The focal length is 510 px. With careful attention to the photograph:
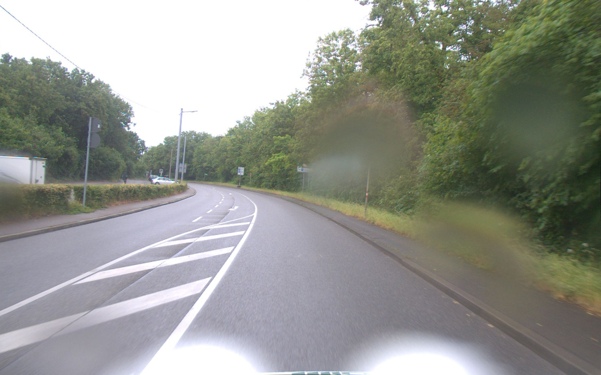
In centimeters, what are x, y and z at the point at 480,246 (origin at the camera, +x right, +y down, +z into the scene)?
(340, 115, 981)

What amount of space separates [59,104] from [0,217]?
59.7 metres

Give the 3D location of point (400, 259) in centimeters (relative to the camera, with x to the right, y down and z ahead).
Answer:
(196, 149, 1044)

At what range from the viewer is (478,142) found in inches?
520

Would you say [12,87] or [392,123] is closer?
[392,123]

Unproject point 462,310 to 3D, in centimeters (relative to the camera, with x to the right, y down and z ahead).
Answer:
(197, 151, 633)

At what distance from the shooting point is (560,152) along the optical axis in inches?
354

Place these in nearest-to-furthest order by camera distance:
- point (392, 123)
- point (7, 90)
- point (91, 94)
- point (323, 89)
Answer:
point (392, 123) → point (323, 89) → point (7, 90) → point (91, 94)

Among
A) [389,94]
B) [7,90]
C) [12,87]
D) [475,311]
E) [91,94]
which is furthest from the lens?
[91,94]

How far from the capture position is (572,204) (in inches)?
406

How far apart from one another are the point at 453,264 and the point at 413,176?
12.9 m

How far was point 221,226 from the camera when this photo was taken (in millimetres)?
17976

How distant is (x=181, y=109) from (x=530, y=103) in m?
49.4

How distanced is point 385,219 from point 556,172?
843cm

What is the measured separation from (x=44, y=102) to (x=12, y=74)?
261 inches

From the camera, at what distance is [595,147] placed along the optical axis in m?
8.87

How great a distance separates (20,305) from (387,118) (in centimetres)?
2698

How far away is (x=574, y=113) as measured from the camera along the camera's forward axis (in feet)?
29.2

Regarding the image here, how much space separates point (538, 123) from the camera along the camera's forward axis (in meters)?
10.6

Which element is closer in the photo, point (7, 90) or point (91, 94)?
point (7, 90)

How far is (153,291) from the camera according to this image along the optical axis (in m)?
7.08

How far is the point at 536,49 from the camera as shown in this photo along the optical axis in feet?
27.8

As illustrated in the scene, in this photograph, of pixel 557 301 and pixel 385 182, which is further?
pixel 385 182
